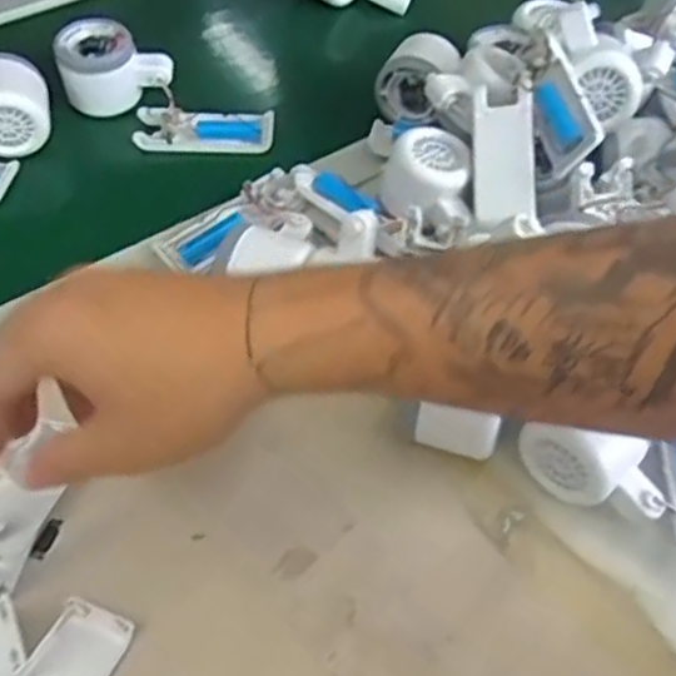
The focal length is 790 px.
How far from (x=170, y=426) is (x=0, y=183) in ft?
1.167

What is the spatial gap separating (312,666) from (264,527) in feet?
0.260

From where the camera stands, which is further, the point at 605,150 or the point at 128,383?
the point at 605,150

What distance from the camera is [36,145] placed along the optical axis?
59.7 centimetres

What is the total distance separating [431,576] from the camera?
0.421 m

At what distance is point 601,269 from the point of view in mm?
277

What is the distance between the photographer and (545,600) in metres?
0.414

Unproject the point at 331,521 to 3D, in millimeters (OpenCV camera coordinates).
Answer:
(-4, 102, 437)

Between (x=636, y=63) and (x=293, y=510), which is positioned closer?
(x=293, y=510)

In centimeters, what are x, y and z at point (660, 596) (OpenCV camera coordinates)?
(17.2, 13.8, 41.1)

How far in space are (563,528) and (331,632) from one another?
0.143 m

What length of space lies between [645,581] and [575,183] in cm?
23.6

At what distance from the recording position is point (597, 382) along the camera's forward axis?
0.921 feet

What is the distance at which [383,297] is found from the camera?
0.290 meters

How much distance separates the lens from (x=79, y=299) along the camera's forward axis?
30.8cm

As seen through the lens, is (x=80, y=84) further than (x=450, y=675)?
Yes

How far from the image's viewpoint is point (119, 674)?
1.275 feet

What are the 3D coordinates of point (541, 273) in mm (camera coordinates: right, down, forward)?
(74, -23, 283)

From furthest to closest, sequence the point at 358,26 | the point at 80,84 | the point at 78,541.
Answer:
the point at 358,26 > the point at 80,84 > the point at 78,541

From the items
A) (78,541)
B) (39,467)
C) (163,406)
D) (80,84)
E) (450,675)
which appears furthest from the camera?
(80,84)

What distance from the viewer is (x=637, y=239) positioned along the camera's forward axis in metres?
0.278

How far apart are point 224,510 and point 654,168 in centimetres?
35.3

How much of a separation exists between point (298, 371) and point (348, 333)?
24mm
